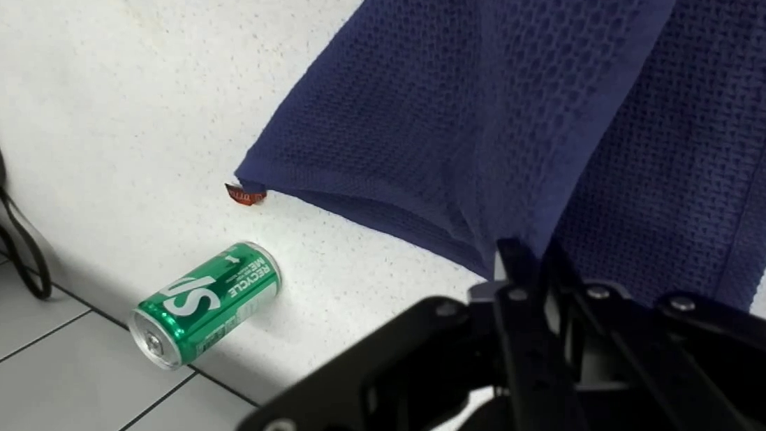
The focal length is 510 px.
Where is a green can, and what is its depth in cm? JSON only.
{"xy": [187, 316], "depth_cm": 36.8}
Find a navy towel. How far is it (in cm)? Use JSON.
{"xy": [584, 108], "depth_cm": 16.0}
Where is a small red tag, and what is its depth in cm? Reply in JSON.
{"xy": [246, 199], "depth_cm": 41.5}
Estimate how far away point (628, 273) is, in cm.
26.8
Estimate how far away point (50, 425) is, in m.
0.526
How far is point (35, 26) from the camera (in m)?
0.463
